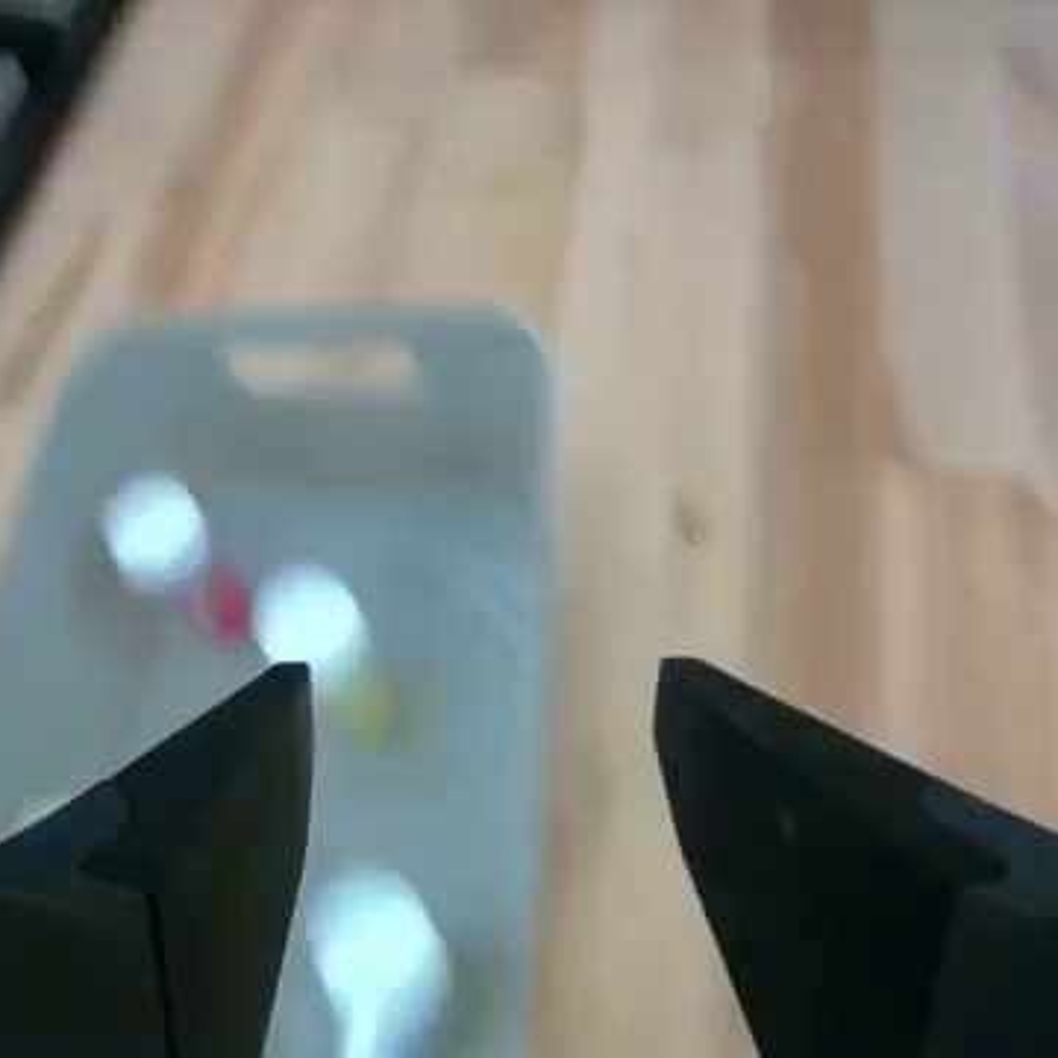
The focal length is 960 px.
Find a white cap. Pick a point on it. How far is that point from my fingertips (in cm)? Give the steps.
Where the fingertips would meet: pixel (495, 706), depth ≈ 11.0 cm
White cap: pixel (148, 524), depth ≈ 26.2 cm
Forward = object depth - fingertip depth = 26.2 - 11.0 = 15.2 cm
Right of the fingertips ≈ -8.1 cm
Down from the fingertips ≈ -2.3 cm
Straight-line distance = √(forward² + right² + down²) = √(15.2² + (-8.1)² + (-2.3)²) = 17.4 cm
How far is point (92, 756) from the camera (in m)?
0.28
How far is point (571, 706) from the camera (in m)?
0.29
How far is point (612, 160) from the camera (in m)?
0.39
